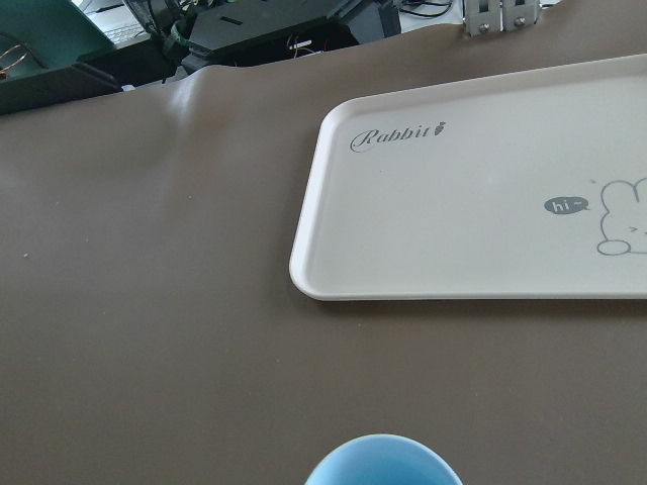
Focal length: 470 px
Operator: depth from camera for the surface at x=61, y=299
In m, please. Digits only.
Robot: 0.453
Operator: What is the depth value of the surface at x=388, y=292? In m, please. Digits only.
Robot: 0.339
Operator: what's the gap in depth from the surface at x=250, y=369 to the surface at x=311, y=140
In m, please. Digits only.
Robot: 0.124
Operator: Camera distance of the surface at x=284, y=170? In m, please. Digits only.
Robot: 0.456
Operator: From the camera's point of view, which is nearer: the surface at x=165, y=457 or the surface at x=221, y=271?
Robot: surface at x=165, y=457
Operator: Please estimate how far the surface at x=221, y=271 lies from the surface at x=388, y=292. In m, please. Digits only.
Robot: 0.153
